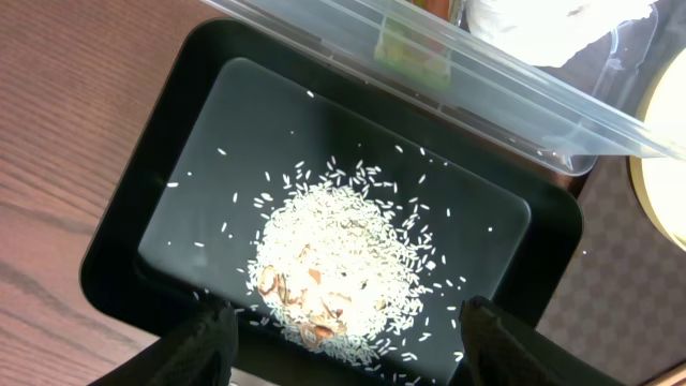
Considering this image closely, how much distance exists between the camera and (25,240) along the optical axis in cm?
23.2

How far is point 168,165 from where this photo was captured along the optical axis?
232mm

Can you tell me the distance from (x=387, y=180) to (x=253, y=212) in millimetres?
96

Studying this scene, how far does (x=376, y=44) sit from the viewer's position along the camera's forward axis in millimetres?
229

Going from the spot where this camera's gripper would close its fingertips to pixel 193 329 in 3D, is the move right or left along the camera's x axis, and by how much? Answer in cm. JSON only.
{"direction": "left", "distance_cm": 3.1}

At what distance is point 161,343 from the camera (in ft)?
0.221

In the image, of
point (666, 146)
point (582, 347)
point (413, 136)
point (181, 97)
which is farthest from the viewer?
point (582, 347)

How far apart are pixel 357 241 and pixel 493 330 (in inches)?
6.68

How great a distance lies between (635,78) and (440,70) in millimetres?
152

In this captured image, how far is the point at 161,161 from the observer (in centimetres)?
22.6

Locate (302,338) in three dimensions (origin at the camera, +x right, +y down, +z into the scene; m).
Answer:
(-0.031, 0.103, 0.248)

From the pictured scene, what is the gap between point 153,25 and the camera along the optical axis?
0.230m

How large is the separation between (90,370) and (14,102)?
0.617 ft

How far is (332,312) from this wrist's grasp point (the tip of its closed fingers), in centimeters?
15.7

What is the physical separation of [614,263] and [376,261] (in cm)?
18.8

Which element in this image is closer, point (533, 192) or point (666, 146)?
point (666, 146)

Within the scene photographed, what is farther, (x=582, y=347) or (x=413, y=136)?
(x=582, y=347)

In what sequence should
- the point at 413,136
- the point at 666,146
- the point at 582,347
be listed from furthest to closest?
the point at 582,347, the point at 413,136, the point at 666,146

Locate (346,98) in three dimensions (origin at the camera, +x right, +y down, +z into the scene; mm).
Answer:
(1, -65, 237)

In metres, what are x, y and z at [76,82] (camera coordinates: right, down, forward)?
(-0.179, -0.074, 0.228)

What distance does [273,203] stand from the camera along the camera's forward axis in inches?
9.48

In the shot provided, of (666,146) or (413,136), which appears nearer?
(666,146)

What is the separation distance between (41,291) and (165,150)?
0.131m

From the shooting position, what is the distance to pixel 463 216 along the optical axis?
25.4 cm

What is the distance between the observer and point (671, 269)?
27.2 cm

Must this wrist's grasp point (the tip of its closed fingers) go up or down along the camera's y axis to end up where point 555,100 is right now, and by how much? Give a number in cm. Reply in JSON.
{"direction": "up", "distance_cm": 7.5}

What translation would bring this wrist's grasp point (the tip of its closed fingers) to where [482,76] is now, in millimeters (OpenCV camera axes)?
(68, -91, 75)
